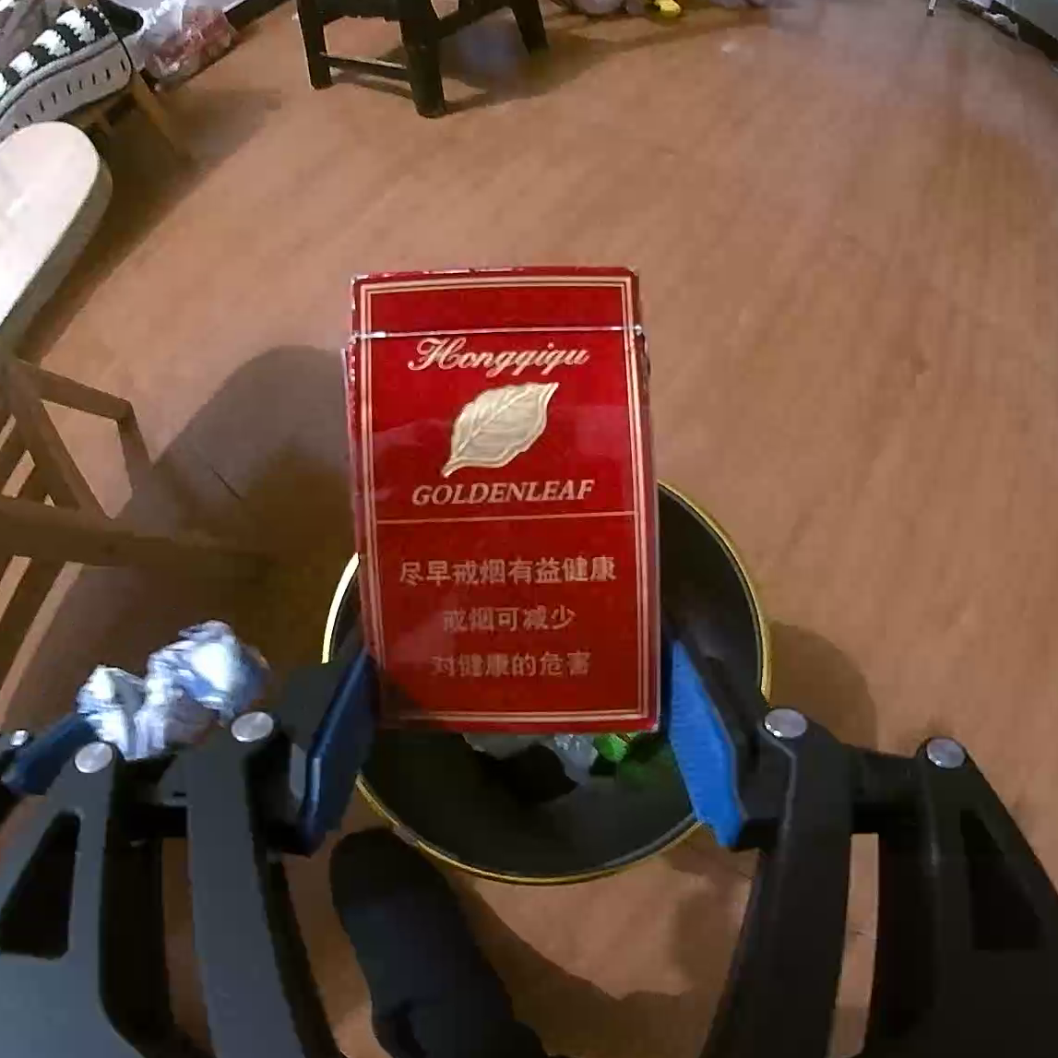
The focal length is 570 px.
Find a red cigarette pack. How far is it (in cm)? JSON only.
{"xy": [503, 499], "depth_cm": 10.3}
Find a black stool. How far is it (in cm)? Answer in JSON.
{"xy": [416, 1], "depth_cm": 68.2}
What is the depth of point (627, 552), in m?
0.102
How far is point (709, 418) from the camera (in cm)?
60.0
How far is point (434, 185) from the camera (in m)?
0.788
